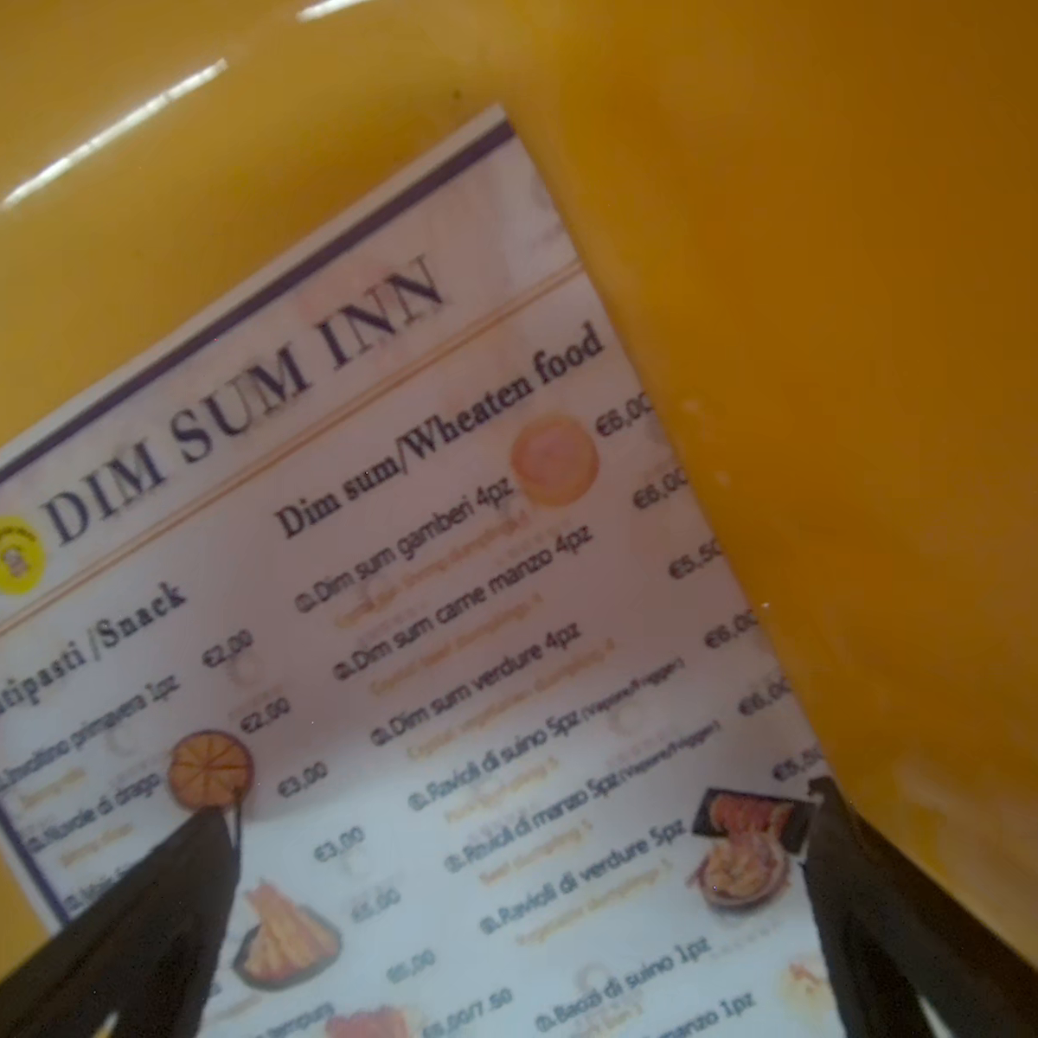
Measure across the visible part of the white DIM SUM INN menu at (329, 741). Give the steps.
True span ~ 13.8 cm
Edge pixels: (28, 894), (720, 545)
Span in the image = sqrt((720 - 28)**2 + (894 - 545)**2) = 775 px
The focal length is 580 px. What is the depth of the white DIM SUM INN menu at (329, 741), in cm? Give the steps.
Distance = focal length * true span / span in the image = 580 * 13.8 / 775 = 10.3 cm
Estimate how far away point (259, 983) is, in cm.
10.8
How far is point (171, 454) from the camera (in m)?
0.095
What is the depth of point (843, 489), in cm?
9.2
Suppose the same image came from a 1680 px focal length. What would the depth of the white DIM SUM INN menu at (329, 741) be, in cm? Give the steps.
Distance = focal length * true span / span in the image = 1680 * 13.8 / 775 = 29.9 cm
